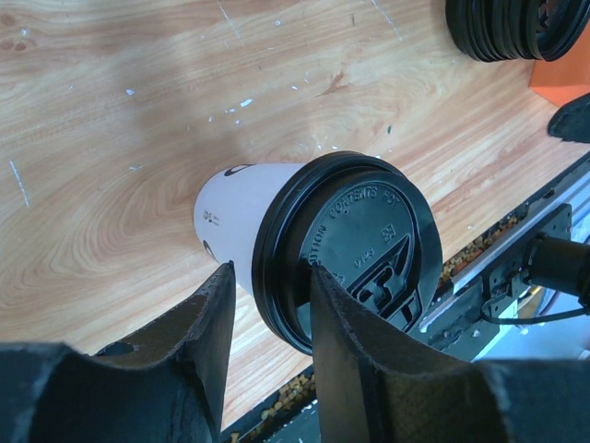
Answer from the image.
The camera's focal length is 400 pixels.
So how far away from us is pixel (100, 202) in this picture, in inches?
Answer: 8.2 inches.
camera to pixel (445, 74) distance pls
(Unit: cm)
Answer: 35.6 centimeters.
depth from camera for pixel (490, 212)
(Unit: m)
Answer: 0.447 meters.
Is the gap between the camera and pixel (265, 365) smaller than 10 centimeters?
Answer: No.
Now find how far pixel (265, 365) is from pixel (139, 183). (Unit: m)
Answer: 0.166 meters.
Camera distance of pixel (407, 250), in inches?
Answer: 6.8 inches.
